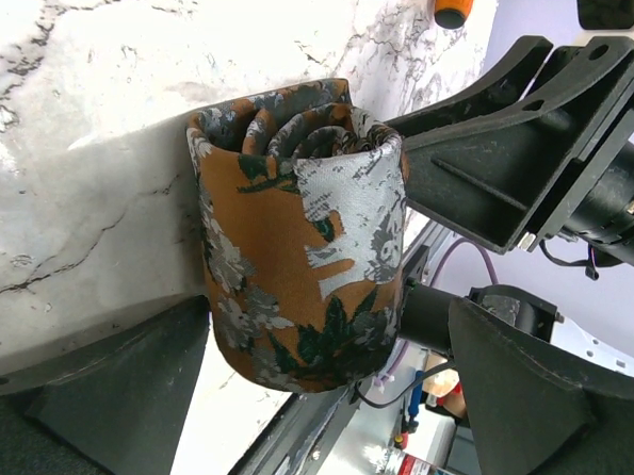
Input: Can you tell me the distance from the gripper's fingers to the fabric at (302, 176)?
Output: Approximately 2.6 inches
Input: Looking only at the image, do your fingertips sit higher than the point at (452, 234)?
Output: No
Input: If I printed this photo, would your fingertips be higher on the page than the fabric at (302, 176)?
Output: No
